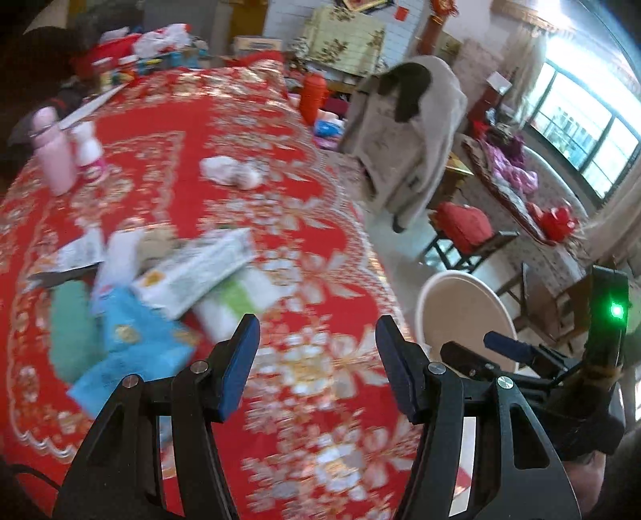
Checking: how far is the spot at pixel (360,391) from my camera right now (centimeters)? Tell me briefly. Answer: It's about 21 cm away.
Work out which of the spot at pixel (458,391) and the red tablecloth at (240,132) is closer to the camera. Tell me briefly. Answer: The nearer one is the spot at pixel (458,391).
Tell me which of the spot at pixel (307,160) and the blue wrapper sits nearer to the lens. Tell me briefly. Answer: The closer one is the blue wrapper.
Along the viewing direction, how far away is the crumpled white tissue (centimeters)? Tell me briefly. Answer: Estimated at 32 cm.
